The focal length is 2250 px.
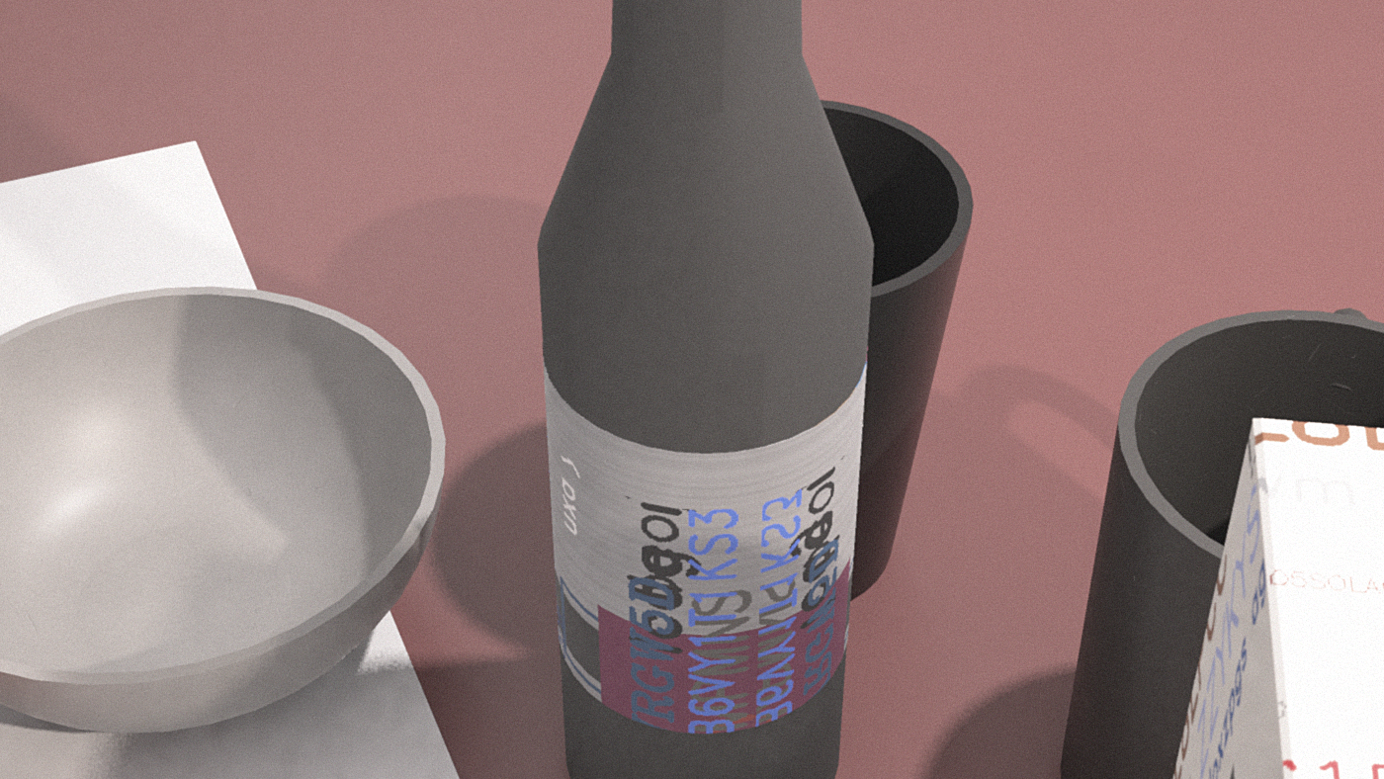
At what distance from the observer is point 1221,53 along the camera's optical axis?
2.300 feet

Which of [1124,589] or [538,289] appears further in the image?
[538,289]

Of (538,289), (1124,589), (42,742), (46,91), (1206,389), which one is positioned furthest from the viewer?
(46,91)

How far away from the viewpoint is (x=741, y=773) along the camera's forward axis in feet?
1.486

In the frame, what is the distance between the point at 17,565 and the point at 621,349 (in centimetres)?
20.3

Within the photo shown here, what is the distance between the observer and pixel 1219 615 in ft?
0.886

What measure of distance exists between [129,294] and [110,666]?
0.299 feet

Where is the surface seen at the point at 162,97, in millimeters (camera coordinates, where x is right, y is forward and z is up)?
(-161, 682, 89)

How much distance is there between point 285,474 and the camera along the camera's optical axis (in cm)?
54.1

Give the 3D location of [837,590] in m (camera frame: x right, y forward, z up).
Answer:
(0.028, 0.438, -0.039)

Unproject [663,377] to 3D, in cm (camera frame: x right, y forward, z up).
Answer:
(-0.5, 38.3, 0.2)

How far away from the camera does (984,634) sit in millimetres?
517

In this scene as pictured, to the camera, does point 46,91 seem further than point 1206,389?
Yes

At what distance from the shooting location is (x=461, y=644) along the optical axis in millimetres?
515

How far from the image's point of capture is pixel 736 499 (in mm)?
402

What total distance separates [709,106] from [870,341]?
0.352ft

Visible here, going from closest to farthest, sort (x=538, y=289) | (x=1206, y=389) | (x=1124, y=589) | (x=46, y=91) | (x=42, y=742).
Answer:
(x=1124, y=589), (x=1206, y=389), (x=42, y=742), (x=538, y=289), (x=46, y=91)

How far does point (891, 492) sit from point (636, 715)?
0.302ft

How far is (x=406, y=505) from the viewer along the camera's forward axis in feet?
1.680

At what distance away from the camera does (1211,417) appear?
459mm

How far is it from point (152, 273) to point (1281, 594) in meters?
0.437

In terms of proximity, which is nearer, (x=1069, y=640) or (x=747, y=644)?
(x=747, y=644)

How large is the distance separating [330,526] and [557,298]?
0.161m
